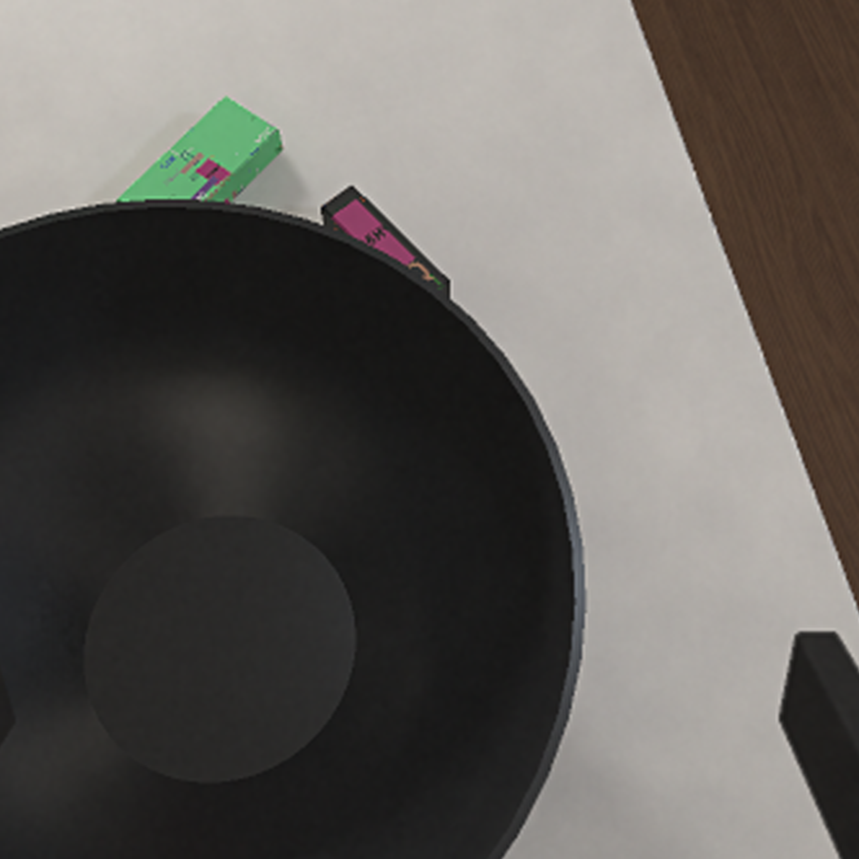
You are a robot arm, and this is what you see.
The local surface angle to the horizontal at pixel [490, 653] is 50 degrees.
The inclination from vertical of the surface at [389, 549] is 59 degrees.
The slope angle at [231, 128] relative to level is 0 degrees.
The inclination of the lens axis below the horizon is 67 degrees.
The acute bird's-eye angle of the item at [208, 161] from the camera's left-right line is 53 degrees.
